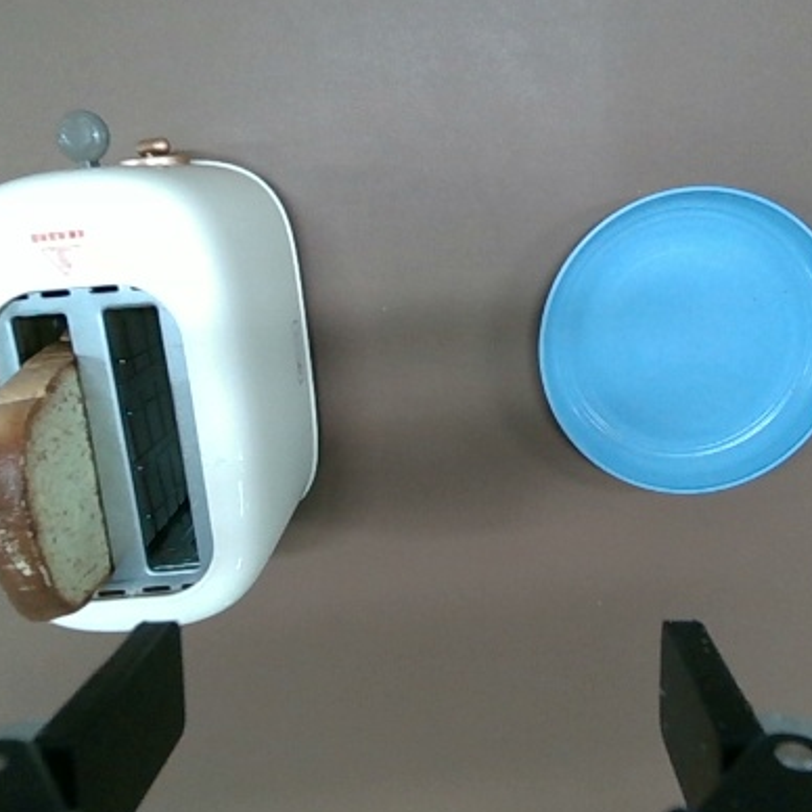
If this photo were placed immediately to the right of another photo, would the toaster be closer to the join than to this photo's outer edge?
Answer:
yes
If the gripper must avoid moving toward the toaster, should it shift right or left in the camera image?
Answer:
right
